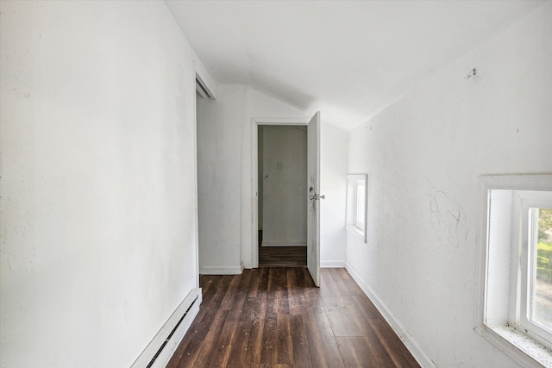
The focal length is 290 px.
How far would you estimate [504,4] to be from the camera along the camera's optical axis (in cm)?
102

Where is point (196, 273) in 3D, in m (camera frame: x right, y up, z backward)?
(-0.71, -0.80, -2.58)

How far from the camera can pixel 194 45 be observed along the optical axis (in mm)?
2424

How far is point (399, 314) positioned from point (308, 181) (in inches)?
72.5

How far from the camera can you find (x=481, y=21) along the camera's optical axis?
1140 mm

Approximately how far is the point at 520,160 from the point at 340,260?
9.47 feet

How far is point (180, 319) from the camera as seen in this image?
2.09 m

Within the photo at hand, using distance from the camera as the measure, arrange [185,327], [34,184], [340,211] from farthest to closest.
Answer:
[340,211]
[185,327]
[34,184]

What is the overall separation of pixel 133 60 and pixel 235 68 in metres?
1.61

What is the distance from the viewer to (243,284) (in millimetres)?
3146

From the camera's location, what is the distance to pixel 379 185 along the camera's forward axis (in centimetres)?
255

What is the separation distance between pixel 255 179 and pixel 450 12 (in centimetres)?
272

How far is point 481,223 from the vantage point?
4.11ft

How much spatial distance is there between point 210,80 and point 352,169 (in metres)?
1.93

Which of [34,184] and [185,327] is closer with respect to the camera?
[34,184]

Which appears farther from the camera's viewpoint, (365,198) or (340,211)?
(340,211)

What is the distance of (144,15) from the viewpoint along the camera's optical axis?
1557 mm

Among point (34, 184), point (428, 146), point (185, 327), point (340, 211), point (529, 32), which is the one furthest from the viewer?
point (340, 211)

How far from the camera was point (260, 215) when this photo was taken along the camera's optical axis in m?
6.28

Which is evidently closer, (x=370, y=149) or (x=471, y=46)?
(x=471, y=46)

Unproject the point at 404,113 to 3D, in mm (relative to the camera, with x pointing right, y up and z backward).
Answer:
(900, 494, -2021)

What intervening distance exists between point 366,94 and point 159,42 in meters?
1.56

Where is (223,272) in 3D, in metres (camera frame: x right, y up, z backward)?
(-0.63, -1.07, -3.50)
